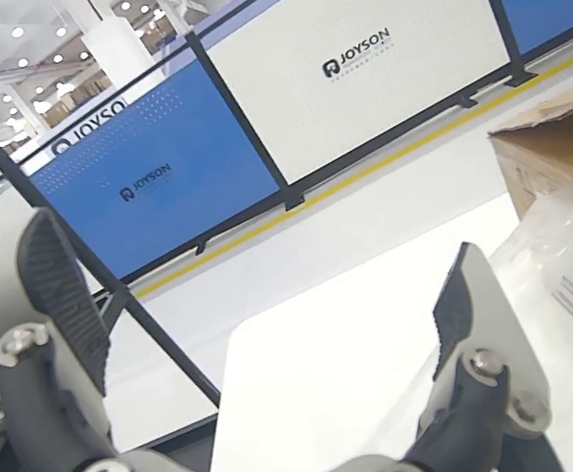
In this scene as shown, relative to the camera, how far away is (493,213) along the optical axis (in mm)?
503

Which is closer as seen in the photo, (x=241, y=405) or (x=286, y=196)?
(x=241, y=405)

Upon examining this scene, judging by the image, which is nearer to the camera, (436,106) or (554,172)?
(554,172)

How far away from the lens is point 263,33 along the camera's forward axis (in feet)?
7.194

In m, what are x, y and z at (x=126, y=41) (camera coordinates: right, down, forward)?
(-1.752, -2.141, 4.207)

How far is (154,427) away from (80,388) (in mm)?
1644

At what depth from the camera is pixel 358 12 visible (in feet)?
7.132

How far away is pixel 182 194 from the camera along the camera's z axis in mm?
2560

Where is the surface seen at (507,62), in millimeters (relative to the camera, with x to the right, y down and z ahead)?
(1256, -987, 2319)

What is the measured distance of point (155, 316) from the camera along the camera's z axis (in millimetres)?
2319

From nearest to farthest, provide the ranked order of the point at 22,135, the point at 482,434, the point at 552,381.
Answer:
the point at 482,434 → the point at 552,381 → the point at 22,135

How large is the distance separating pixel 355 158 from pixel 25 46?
4.660m

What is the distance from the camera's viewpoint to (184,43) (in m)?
2.171

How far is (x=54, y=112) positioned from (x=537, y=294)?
229.73 inches

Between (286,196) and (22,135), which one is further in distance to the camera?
(22,135)

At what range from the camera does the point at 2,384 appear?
6.9 centimetres

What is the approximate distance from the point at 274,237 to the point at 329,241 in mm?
460

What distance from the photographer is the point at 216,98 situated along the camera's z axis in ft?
7.610

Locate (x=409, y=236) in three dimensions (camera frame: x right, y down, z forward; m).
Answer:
(0.507, 0.000, 1.711)

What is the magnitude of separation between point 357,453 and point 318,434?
0.043m

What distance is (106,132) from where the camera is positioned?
7.673 feet

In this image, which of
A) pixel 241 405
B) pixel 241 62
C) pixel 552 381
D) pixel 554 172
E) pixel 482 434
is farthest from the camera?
pixel 241 62

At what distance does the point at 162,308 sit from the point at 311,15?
6.131 ft
